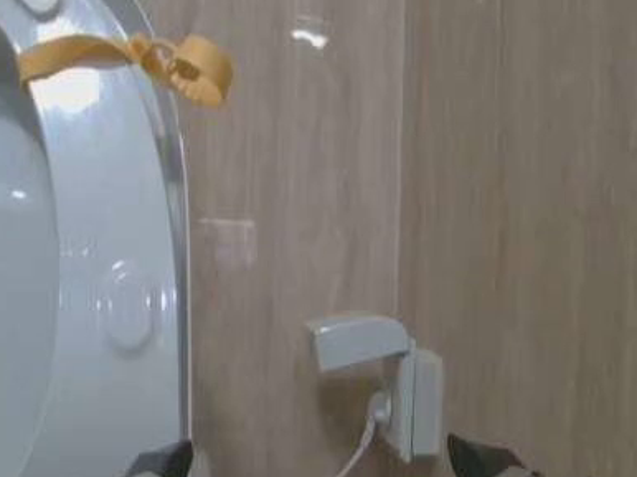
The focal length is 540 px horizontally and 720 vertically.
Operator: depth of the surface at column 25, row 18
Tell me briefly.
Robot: Approximately 39.8 cm.
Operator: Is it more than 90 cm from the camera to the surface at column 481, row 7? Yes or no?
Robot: No.
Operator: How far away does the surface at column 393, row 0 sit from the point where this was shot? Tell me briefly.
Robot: Somewhere near 75.0 cm.
